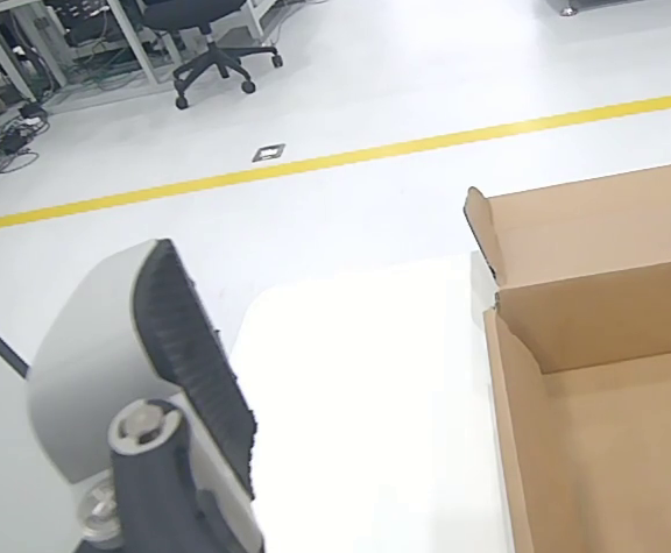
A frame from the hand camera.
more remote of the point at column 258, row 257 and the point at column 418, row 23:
The point at column 418, row 23.
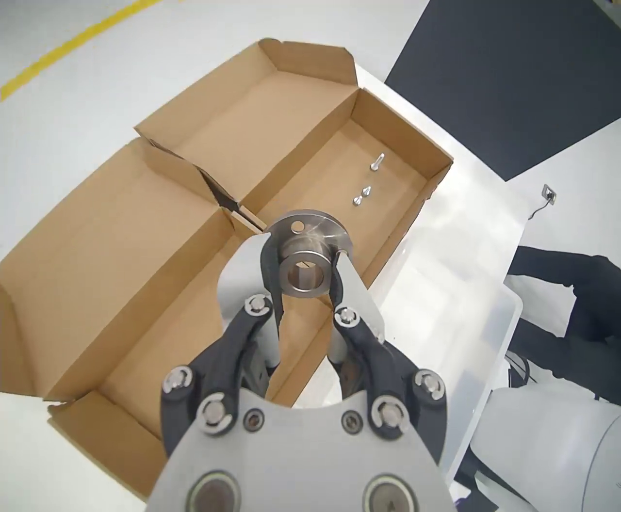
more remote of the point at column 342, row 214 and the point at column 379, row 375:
The point at column 342, row 214.
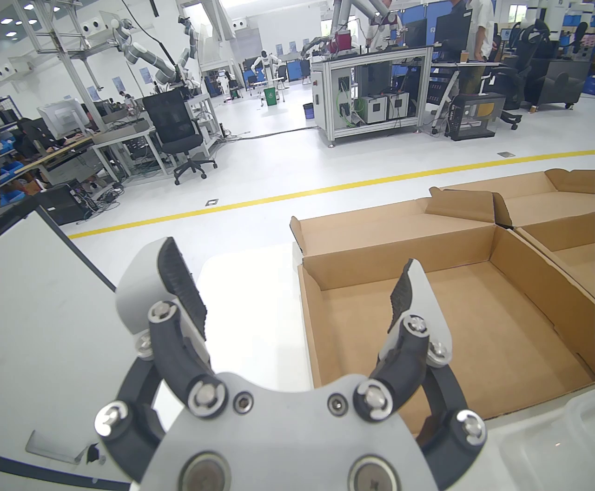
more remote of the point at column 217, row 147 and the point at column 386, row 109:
The point at column 217, row 147.
